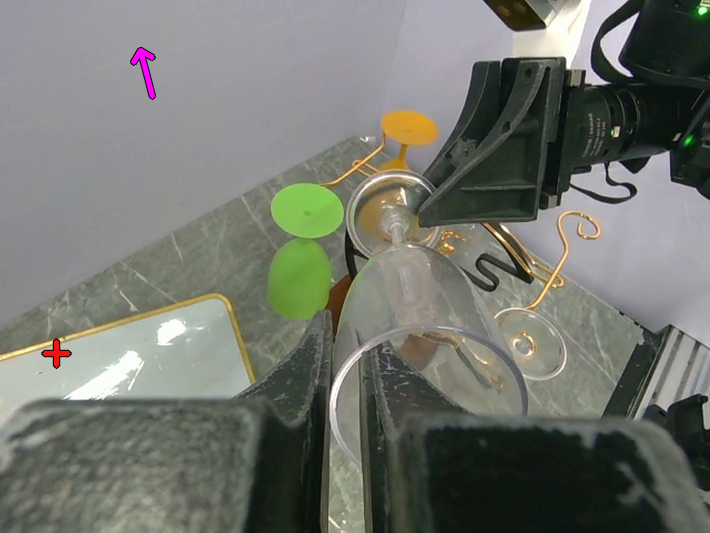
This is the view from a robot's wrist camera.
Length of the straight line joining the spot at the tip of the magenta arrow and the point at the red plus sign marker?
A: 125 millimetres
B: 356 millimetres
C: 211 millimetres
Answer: B
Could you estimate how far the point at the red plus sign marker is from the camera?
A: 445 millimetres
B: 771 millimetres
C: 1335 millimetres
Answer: A
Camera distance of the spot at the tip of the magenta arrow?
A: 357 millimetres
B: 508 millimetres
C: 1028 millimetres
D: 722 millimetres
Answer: B
